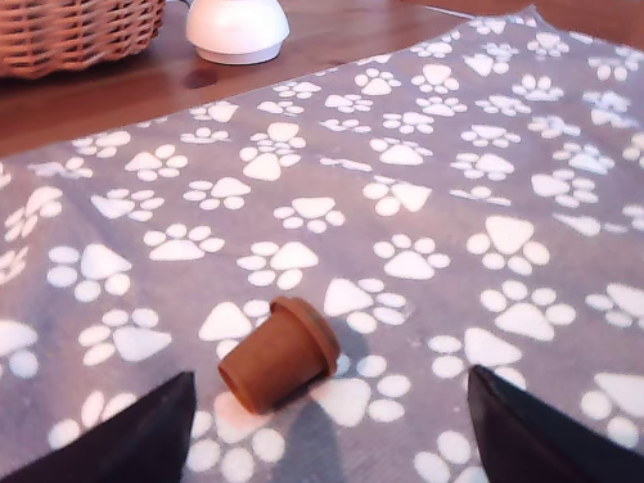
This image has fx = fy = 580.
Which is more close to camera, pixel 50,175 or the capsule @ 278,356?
the capsule @ 278,356
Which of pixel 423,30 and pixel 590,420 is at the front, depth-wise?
pixel 590,420
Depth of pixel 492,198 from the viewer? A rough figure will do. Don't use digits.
thirty centimetres
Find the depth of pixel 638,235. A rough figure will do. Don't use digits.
twenty-seven centimetres
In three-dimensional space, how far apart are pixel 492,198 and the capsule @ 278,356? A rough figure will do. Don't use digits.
seventeen centimetres
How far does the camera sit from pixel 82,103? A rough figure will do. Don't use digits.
thirty-nine centimetres
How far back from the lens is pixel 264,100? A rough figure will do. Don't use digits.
forty centimetres
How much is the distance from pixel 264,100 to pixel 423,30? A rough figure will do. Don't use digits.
twenty-three centimetres
